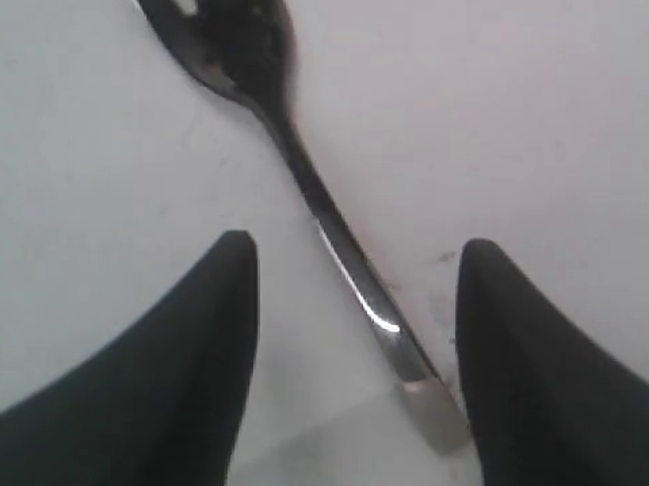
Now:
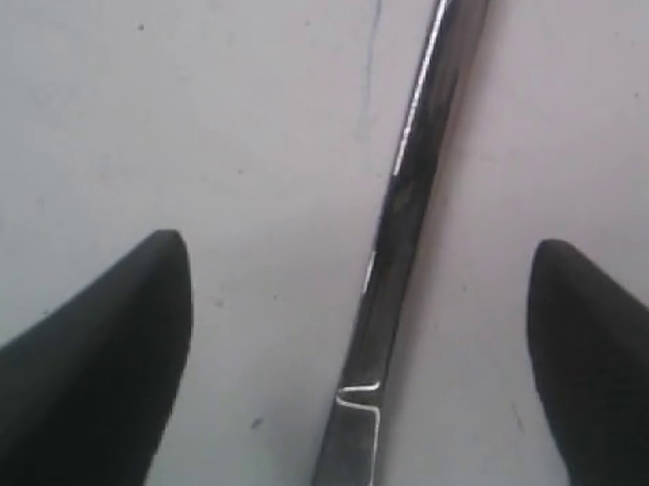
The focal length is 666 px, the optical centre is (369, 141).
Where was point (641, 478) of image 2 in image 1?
on the gripper
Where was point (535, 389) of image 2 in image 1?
on the gripper
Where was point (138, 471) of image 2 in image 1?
on the gripper
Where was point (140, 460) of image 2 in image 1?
on the gripper
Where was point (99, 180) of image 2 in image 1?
out of view
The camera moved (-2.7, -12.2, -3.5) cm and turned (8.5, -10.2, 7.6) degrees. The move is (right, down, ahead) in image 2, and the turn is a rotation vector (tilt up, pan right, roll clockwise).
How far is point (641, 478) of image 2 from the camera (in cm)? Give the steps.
Match in image 1: it moves with the camera, so can't triangulate
Estimated depth ≈ 6.2 cm
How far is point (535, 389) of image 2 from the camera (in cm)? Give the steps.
Match in image 1: it moves with the camera, so can't triangulate
Estimated depth ≈ 8.4 cm
